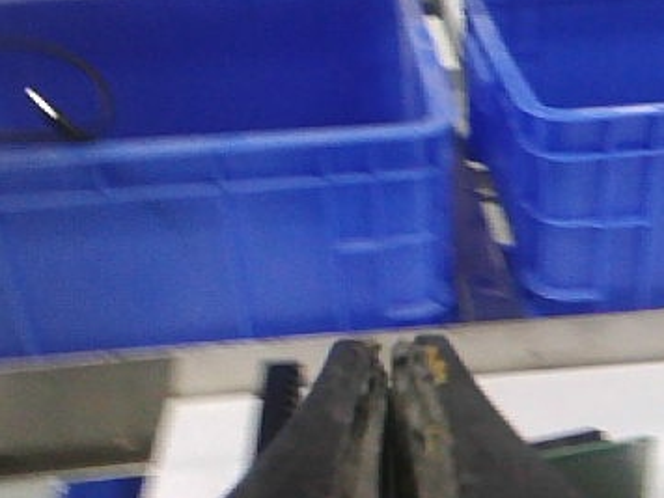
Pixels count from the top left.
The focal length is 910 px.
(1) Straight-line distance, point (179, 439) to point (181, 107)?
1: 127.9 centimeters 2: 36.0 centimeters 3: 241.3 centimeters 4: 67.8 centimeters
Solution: 2
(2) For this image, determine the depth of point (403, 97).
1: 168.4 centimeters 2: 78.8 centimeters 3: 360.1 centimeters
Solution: 2
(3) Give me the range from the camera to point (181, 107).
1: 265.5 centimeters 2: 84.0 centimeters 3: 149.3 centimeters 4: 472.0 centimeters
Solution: 2
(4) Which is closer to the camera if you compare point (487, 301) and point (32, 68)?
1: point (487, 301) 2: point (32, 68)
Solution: 1
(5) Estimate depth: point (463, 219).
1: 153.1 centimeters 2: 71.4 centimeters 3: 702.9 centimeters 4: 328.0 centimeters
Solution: 2
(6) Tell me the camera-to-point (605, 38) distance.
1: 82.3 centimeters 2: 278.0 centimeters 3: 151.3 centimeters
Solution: 1
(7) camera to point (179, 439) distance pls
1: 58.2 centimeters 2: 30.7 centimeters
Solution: 1
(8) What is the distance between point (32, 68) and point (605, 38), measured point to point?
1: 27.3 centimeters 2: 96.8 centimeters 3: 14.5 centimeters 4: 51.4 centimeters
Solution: 4
